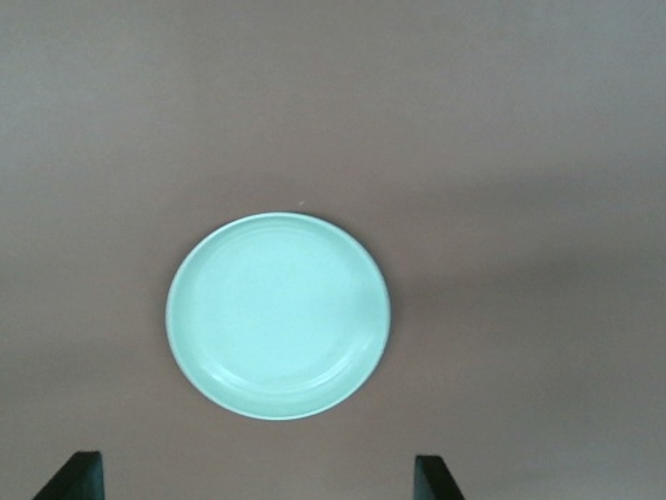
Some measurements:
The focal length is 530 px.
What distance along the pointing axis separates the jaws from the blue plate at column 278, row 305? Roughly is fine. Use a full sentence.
Along where the gripper points, the separation between its tips and the blue plate at column 278, row 305 is 0.33 m.

